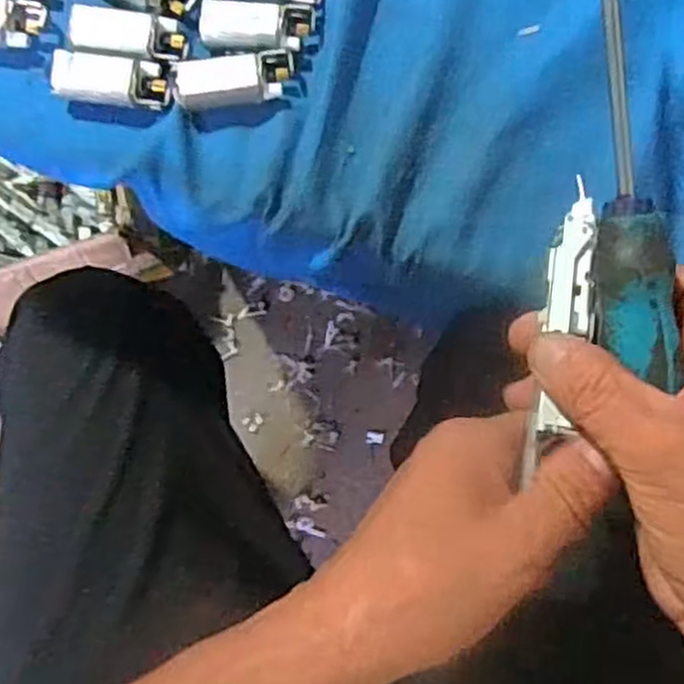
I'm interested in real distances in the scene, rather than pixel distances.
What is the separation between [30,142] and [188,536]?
0.751 ft

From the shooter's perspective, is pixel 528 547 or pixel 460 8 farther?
pixel 460 8

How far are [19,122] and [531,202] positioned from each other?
8.62 inches

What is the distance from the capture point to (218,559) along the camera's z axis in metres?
0.46

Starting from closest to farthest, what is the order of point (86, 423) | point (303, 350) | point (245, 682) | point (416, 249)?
point (245, 682)
point (416, 249)
point (86, 423)
point (303, 350)

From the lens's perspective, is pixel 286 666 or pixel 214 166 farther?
pixel 214 166

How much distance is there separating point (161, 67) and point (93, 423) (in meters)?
0.22

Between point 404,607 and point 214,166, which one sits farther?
point 214,166

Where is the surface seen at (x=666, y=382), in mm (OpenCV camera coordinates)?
(111, 14, 259)

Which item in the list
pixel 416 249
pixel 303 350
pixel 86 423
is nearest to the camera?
pixel 416 249

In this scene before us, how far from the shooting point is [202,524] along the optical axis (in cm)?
46.0

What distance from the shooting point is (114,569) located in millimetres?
434

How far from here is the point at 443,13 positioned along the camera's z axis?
1.088 ft

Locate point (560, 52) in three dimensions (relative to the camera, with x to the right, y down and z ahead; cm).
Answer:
(9.4, -12.4, 32.4)

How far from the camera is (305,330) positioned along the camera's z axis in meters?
0.97

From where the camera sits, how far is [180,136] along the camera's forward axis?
0.33 m

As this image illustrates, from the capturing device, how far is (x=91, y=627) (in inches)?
16.78

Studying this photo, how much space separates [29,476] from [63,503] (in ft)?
0.10

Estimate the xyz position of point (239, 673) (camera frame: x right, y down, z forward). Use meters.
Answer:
(-0.030, 0.101, 0.246)

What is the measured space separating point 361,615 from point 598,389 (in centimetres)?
10.4

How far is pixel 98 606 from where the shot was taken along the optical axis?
0.43 metres

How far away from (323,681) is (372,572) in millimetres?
35

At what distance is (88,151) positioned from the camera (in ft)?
1.10
